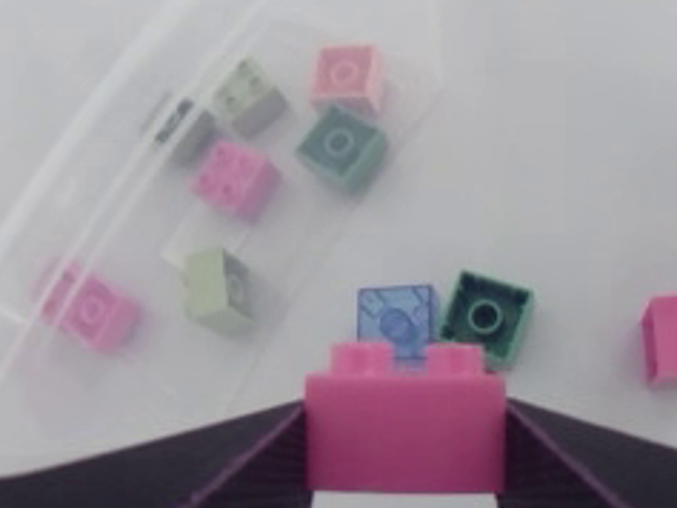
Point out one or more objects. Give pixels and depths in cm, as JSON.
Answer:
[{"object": "red-pink duplo brick", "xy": [407, 412], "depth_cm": 10.0}]

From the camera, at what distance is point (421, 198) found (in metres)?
0.30

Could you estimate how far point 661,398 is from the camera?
0.24m

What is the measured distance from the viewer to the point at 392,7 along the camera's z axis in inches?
9.42

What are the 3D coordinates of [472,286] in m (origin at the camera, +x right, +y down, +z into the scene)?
(0.055, 0.014, 0.264)

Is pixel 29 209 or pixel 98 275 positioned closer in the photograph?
pixel 29 209

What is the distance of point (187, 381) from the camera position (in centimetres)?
25.5

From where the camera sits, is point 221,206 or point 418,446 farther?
point 221,206

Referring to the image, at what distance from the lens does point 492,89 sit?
311mm

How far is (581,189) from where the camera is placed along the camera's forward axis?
27.8 centimetres

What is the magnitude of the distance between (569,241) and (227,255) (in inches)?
5.80

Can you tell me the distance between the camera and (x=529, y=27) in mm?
318

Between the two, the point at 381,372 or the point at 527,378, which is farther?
the point at 527,378

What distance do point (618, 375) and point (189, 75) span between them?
202 millimetres

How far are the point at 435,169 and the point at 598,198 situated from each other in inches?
3.09

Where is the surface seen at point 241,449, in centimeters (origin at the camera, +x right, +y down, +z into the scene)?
(-1.2, 2.3, 7.4)

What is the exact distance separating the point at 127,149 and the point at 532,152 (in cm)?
20.4

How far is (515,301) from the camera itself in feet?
0.84
